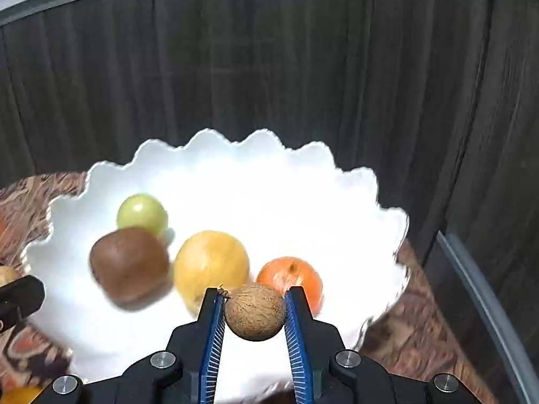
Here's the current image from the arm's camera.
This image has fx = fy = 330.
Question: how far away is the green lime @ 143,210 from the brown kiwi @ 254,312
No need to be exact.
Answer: Around 7 inches.

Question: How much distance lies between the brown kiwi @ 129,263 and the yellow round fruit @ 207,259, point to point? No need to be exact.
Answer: Around 2 inches.

